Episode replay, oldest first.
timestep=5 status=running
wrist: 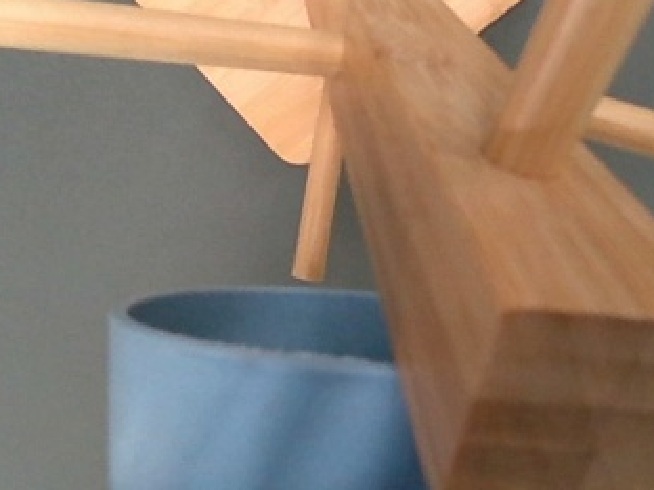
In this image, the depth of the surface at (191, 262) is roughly 44.5 cm.
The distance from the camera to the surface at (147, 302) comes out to 17.4 cm.
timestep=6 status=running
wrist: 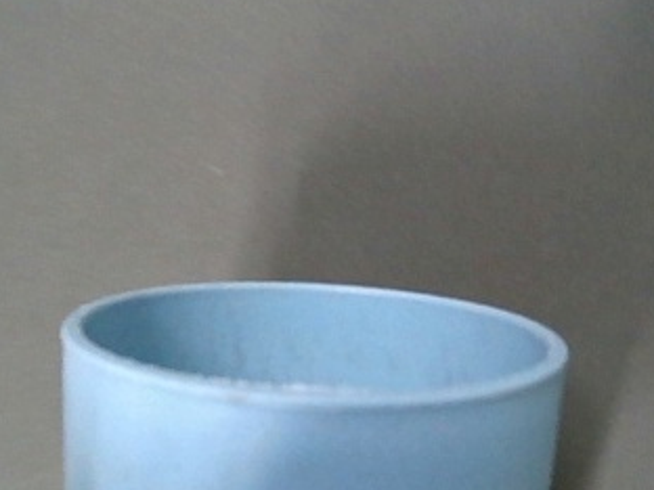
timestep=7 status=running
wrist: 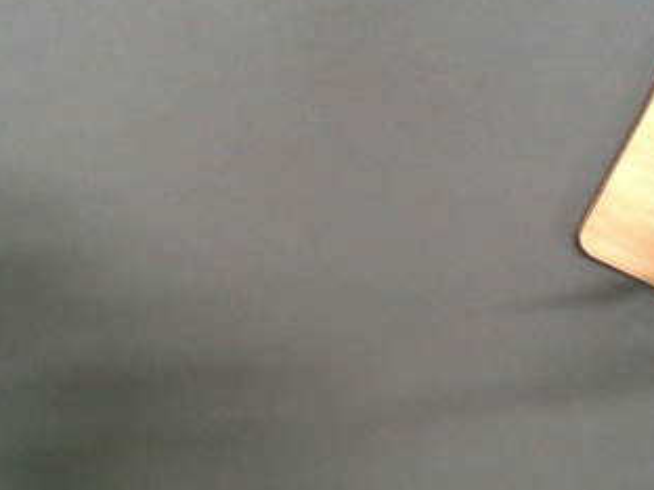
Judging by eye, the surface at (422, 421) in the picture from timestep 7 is 59.7 cm from the camera.
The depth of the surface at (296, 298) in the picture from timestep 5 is 19.5 cm.
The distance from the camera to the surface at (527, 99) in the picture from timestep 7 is 54.6 cm.
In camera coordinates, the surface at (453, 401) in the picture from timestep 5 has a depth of 8.5 cm.
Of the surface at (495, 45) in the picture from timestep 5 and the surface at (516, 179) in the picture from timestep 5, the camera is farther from the surface at (495, 45) in the picture from timestep 5.
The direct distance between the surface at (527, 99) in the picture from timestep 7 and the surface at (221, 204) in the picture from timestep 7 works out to 22.5 cm.
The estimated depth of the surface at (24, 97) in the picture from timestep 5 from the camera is 39.7 cm.
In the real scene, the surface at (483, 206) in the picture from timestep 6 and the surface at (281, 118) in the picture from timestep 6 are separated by 5.2 cm, point to point.
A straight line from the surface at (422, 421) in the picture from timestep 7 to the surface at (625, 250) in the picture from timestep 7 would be 19.1 cm long.
